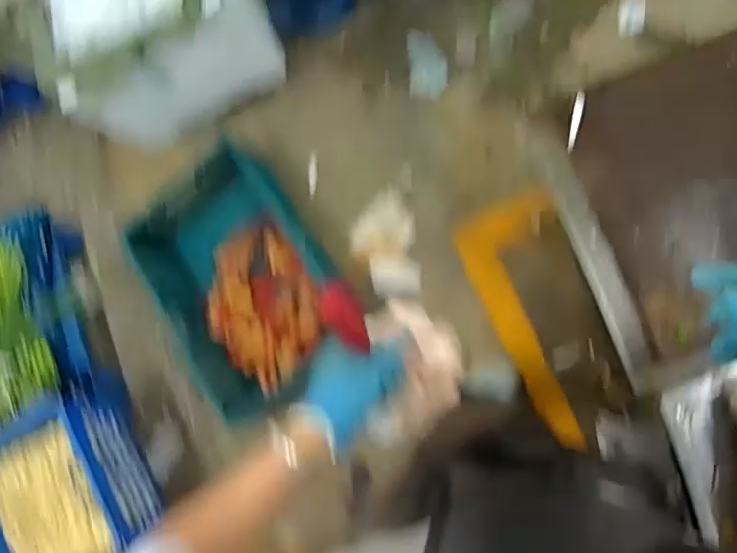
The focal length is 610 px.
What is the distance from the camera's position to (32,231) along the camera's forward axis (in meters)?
1.645

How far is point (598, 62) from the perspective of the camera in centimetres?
147.6

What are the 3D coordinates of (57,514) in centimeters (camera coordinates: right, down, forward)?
(-85.7, 64.0, 143.4)

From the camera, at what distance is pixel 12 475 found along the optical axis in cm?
147.1

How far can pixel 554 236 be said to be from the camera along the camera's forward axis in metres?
1.458

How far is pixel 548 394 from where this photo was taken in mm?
1374

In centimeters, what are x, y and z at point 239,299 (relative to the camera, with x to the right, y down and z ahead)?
(-34.0, 5.9, 159.1)

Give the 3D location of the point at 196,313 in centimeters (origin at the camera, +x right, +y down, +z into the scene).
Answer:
(-46.1, 9.6, 159.8)

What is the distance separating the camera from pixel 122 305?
1777mm

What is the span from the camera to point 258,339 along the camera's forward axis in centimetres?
155.1

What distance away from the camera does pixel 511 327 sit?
143.4 centimetres

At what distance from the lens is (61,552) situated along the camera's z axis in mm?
1403
